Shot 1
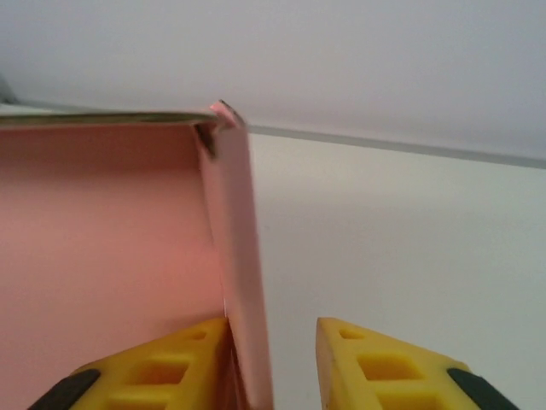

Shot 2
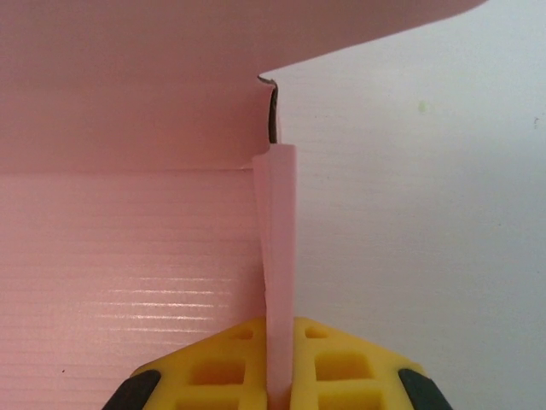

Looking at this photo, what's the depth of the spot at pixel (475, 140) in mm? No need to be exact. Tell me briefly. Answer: I'd estimate 121 mm.
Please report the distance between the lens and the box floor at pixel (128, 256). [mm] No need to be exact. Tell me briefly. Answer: 106 mm from the camera.
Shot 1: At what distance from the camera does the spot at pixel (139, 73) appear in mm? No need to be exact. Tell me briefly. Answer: It's roughly 542 mm from the lens.
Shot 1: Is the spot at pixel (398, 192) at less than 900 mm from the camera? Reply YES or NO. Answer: YES
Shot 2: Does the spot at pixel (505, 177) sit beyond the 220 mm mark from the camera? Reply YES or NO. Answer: NO
